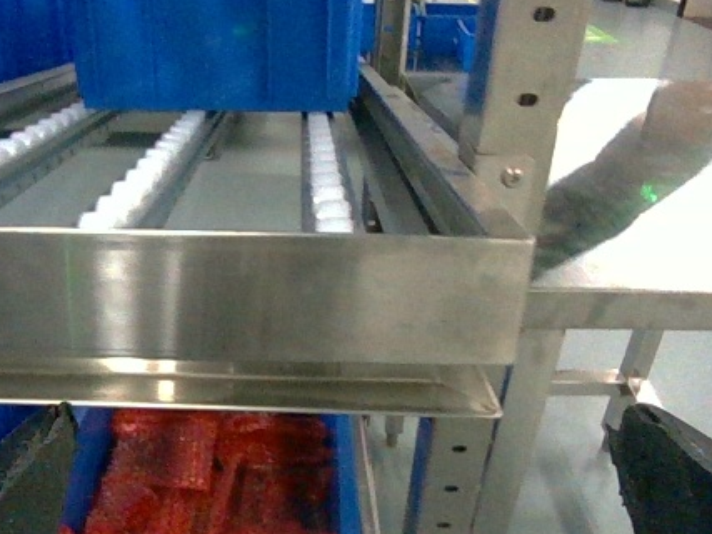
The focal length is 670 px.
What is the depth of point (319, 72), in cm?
74.6
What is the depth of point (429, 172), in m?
0.439
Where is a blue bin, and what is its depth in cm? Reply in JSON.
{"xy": [179, 30], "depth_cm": 73.8}
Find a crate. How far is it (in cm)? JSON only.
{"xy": [87, 469], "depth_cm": 84.2}
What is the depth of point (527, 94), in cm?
40.0
